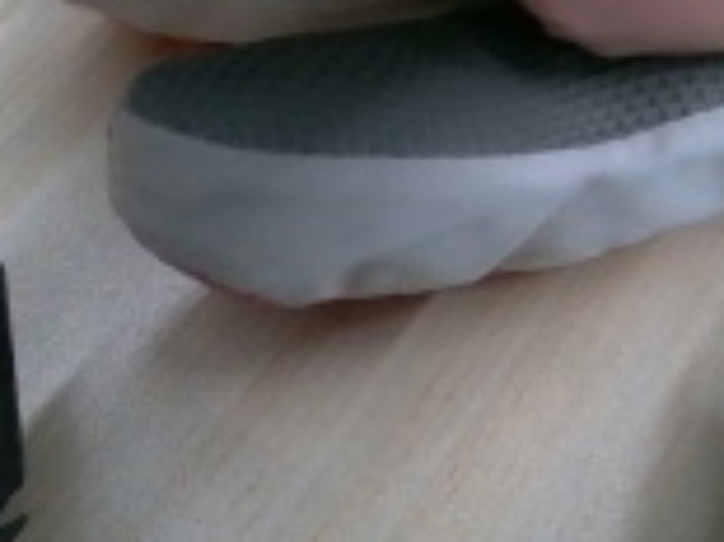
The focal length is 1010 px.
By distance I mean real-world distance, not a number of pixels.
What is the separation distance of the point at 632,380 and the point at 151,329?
5.2cm

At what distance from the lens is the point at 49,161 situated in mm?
119

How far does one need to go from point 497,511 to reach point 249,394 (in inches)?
1.10

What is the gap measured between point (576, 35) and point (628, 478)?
0.04 m

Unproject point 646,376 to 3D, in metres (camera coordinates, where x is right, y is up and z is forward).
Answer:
(0.030, -0.011, 0.109)

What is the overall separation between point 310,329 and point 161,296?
0.02m

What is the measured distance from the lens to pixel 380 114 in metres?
0.09

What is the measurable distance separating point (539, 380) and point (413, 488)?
1.8 cm

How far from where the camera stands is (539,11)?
94 millimetres

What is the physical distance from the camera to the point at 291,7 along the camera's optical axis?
10.5 cm

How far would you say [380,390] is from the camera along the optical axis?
0.11 m

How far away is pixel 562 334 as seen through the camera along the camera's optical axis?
111 mm

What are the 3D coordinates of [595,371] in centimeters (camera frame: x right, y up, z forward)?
(2.5, -1.1, 10.9)

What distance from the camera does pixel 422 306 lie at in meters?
0.11

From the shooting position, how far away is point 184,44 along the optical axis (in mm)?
127

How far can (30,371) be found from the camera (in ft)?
0.35

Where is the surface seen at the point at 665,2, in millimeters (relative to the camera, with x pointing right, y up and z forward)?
(27, 24, 91)

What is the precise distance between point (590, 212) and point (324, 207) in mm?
26
